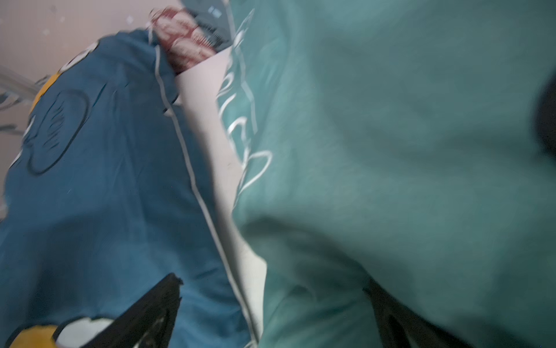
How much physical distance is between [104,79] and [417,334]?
1.690ft

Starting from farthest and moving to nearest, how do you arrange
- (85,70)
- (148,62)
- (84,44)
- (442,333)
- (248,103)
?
(84,44) → (148,62) → (85,70) → (248,103) → (442,333)

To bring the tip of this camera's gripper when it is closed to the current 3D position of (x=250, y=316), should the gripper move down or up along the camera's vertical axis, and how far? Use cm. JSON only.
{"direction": "down", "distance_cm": 11.0}

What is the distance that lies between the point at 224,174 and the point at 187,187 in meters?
0.066

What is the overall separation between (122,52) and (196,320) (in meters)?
0.481

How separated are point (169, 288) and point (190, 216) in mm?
175

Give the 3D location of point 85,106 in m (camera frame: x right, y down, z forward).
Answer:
(-0.319, -0.104, 0.326)

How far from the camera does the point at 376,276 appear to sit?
78 millimetres

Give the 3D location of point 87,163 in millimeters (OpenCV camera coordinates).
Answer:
(-267, -13, 275)

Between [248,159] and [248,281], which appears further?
[248,281]

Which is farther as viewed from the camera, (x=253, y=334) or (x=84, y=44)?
(x=84, y=44)

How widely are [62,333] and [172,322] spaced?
0.846ft

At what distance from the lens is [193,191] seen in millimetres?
278

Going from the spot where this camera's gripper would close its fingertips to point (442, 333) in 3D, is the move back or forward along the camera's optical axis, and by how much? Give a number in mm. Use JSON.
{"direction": "back", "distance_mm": 34}

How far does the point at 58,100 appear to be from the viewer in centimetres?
34.0

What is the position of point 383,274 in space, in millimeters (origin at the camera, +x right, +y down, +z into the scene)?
(41, 36, 75)

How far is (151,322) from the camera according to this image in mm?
74

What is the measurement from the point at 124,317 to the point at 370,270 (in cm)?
9.2

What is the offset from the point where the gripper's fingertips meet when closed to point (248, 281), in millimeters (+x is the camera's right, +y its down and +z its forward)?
(-35, 78, 153)

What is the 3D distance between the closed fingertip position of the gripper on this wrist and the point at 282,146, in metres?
0.063

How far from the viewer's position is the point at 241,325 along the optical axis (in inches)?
8.68

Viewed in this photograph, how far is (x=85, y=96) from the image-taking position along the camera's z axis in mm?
337

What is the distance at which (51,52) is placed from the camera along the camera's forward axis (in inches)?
19.25

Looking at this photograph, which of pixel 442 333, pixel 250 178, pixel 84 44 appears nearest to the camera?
pixel 442 333

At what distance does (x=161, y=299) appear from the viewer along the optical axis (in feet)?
0.258

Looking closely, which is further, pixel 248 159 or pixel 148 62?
pixel 148 62

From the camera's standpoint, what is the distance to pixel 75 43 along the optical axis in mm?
473
